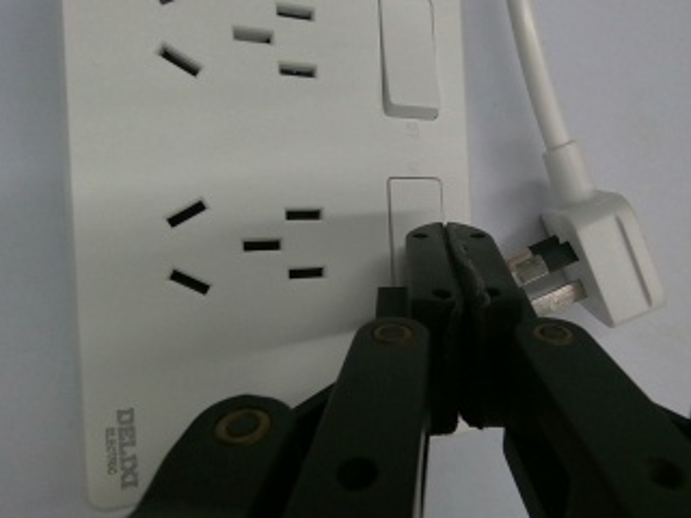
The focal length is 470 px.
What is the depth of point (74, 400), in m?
0.10
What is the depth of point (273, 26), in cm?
10.0
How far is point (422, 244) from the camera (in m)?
0.09
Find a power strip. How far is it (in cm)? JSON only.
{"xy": [268, 117], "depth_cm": 9.9}
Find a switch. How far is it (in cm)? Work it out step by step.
Pixel: (407, 31)
Opposite edges: (382, 61), (434, 59)
Apparent span = √((434 − 382)² + (61 − 59)²) = 52 px
Real span ≈ 1.3 cm
Distance from the camera = focal length × real span / apparent span = 470 × 1.3 / 52 = 11.8 cm
